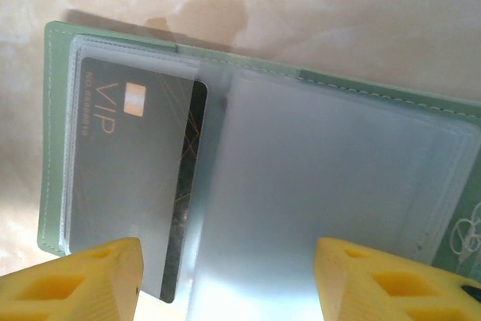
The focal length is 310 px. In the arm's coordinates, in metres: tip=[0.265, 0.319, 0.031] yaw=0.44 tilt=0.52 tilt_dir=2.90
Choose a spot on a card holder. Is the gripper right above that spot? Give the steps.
Card holder: pixel (52, 139)
Where the gripper would land: (242, 236)
Gap right in the picture ≈ -0.087 m
Gap up in the picture ≈ 0.029 m
Picture right, in the arm's axes = (cos(yaw), sin(yaw)) = (cos(0.44), sin(0.44)) = (0.905, 0.426)
Picture up, in the arm's axes = (-sin(yaw), cos(yaw)) = (-0.426, 0.905)
Move = gap right * picture right + gap up * picture up = -0.087 * (0.905, 0.426) + 0.029 * (-0.426, 0.905) = (-0.091, -0.011) m
Goal = tip + move = (0.265, 0.319) + (-0.091, -0.011) = (0.174, 0.308) m
Length of the move = sqrt((-0.091)^2 + (-0.011)^2) = 0.092 m
Lined up (within 0.02 m)? 0.092 >= 0.02, so no
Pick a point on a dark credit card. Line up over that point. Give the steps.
Dark credit card: pixel (131, 179)
Where the gripper would land: (242, 236)
Gap right in the picture ≈ -0.044 m
Gap up in the picture ≈ 0.016 m
Picture right, in the arm's axes = (cos(yaw), sin(yaw)) = (cos(0.44), sin(0.44)) = (0.905, 0.426)
Picture up, in the arm's axes = (-sin(yaw), cos(yaw)) = (-0.426, 0.905)
Move = gap right * picture right + gap up * picture up = -0.044 * (0.905, 0.426) + 0.016 * (-0.426, 0.905) = (-0.047, -0.004) m
Goal = tip + move = (0.265, 0.319) + (-0.047, -0.004) = (0.218, 0.315) m
Length of the move = sqrt((-0.047)^2 + (-0.004)^2) = 0.047 m
Already lined up (within 0.02 m)? 0.047 >= 0.02, so no
